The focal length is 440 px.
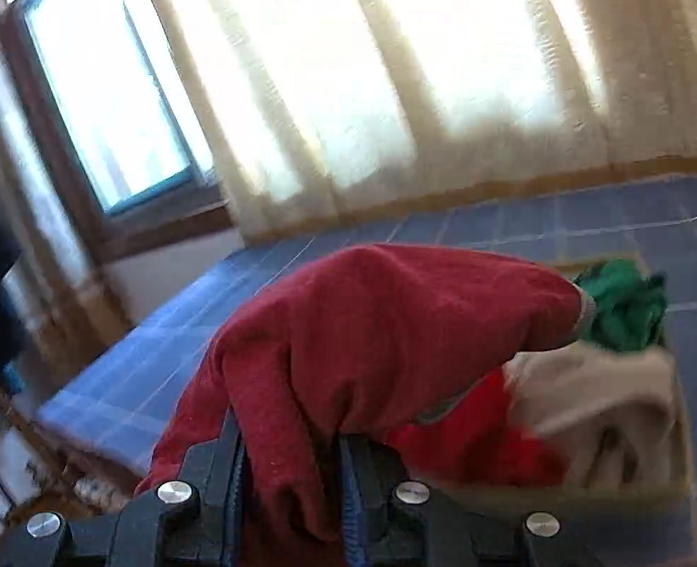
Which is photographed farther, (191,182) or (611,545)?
(191,182)

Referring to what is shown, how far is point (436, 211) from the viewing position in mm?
727

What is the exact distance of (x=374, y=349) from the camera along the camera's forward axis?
3.52 inches

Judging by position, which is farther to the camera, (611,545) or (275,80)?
(275,80)

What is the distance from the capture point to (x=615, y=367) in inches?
8.00

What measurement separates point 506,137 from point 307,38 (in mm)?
353

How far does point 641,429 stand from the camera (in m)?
0.19

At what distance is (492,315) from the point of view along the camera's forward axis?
9.0cm

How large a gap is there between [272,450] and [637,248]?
476 millimetres

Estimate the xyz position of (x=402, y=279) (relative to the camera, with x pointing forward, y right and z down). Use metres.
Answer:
(0.093, 0.012, -0.001)

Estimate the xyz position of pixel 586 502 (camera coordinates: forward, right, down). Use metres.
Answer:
(0.177, 0.126, 0.108)

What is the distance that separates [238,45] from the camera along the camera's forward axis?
68.0cm

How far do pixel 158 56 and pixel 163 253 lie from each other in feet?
1.83

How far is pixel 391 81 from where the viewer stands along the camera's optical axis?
24.69 inches

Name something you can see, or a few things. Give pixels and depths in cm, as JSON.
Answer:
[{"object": "dark red underwear", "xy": [376, 333], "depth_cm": 9.1}]

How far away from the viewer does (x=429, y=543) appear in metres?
0.06

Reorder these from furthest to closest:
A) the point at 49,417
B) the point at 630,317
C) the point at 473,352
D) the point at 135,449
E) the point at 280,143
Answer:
the point at 280,143 → the point at 49,417 → the point at 135,449 → the point at 630,317 → the point at 473,352

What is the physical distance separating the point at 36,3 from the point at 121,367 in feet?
4.59
